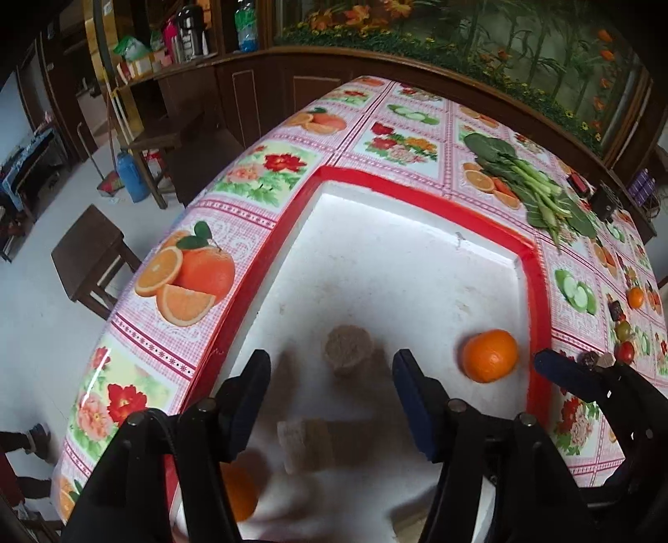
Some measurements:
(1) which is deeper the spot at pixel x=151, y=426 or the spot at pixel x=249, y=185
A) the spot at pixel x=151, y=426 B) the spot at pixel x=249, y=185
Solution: B)
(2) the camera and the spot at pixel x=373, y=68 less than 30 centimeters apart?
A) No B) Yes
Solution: A)
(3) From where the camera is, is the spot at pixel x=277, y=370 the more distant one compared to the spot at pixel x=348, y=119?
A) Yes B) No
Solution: B)
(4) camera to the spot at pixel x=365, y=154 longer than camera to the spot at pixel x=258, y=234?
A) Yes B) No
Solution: A)
